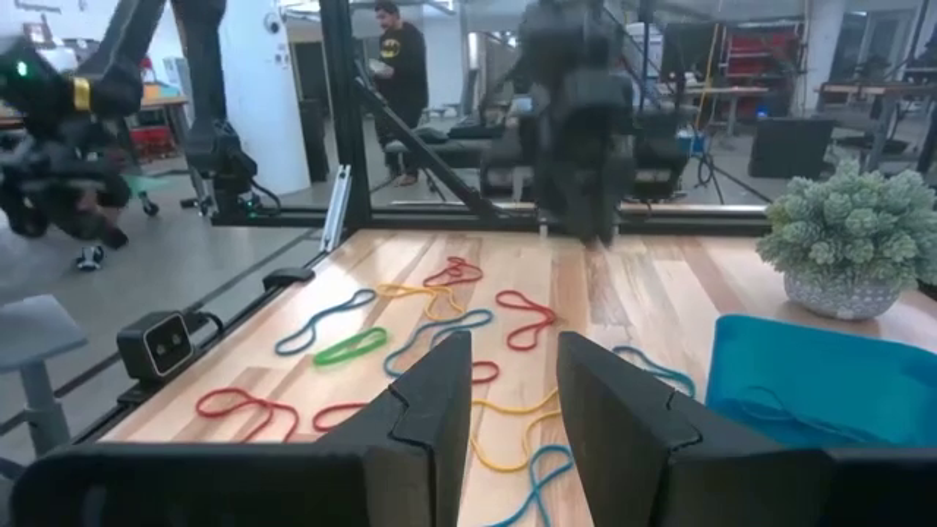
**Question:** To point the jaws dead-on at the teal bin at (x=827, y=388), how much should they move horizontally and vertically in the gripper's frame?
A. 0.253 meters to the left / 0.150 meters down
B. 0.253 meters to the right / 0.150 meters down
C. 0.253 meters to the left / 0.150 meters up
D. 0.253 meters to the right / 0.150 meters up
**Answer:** B.

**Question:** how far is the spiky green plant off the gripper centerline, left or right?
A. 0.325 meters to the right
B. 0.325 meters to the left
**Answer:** A.

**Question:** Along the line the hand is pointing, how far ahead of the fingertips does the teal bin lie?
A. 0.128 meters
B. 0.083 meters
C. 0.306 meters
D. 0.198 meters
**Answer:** D.

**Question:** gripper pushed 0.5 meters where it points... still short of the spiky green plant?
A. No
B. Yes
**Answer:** A.

